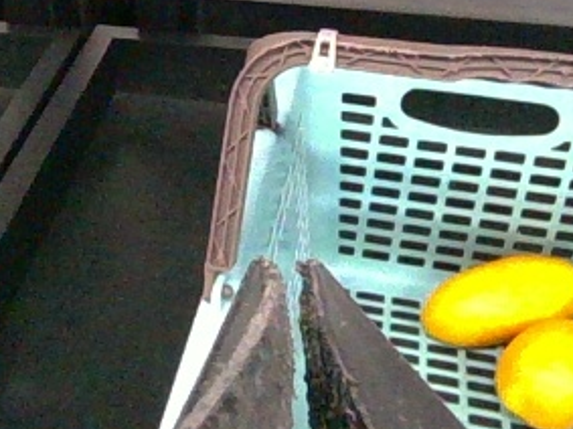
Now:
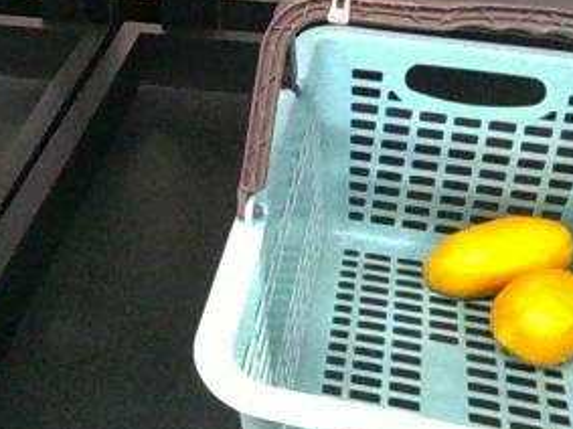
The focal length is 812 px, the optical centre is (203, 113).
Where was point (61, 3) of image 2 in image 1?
[27, 5]
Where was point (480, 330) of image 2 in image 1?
[484, 385]
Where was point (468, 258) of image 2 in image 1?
[471, 304]
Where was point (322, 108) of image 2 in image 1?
[309, 136]
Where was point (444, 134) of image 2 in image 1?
[444, 164]
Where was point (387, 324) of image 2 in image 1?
hidden
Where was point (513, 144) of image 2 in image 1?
[521, 176]
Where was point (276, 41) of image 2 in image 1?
[248, 92]
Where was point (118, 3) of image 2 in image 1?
[90, 3]
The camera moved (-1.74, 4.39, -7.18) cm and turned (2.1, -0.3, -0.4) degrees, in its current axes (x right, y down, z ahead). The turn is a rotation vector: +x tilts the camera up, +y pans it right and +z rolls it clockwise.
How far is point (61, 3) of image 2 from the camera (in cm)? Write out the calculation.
Match in image 1: (27, 5)
Lens distortion: small
Without the rotation = (27, 5) rotated by (-2.1, 0.3, 0.4) degrees = (33, 34)
Disparity in y = 34 - 3 = 31 px
Pixels from centre = 34 - 113 = -79 px
Depth = (focal length × move down - pixels from centre × move ahead) / disparity = (812 × 4.39 - (-79) × (-7.18)) / 31 = (3564.68 - 567.22) / 31 = 2997.46 / 31 = 96.7 cm
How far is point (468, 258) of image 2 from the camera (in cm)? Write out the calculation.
Match in image 1: (471, 304)
Lens distortion: small
Without the rotation = (471, 304) rotated by (-2.1, 0.3, 0.4) degrees = (477, 338)
Disparity in y = 338 - 258 = 80 px
Pixels from centre = 338 - 113 = 225 px
Depth = (focal length × move down - pixels from centre × move ahead) / disparity = (812 × 4.39 - 225 × (-7.18)) / 80 = (3564.68 - (-1615.5)) / 80 = 5180.18 / 80 = 64.8 cm
